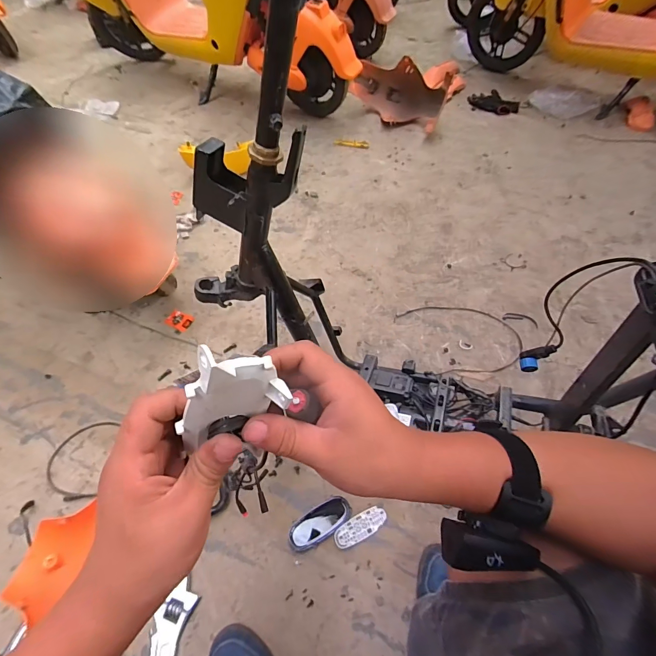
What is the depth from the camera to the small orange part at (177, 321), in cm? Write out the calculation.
Opposite edges: (171, 313), (189, 327)
True size across the line of sight ≈ 6.5 cm
Size in the image = √((189 - 171)² + (327 - 313)²) = 23 px
Focal length ≈ 350 px
Distance = focal length × true size / size in the image = 350 × 6.5 / 23 = 98.9 cm
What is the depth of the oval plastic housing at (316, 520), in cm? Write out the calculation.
Opposite edges: (290, 544), (349, 504)
True size across the line of sight ≈ 14.3 cm
Size in the image = √((349 - 290)² + (544 - 504)²) = 71 px
Distance = focal length × true size / size in the image = 350 × 14.3 / 71 = 70.5 cm
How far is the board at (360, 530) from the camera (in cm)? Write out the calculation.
Opposite edges: (335, 543), (385, 511)
True size across the line of sight ≈ 11.9 cm
Size in the image = √((385 - 335)² + (543 - 511)²) = 59 px
Distance = focal length × true size / size in the image = 350 × 11.9 / 59 = 70.6 cm
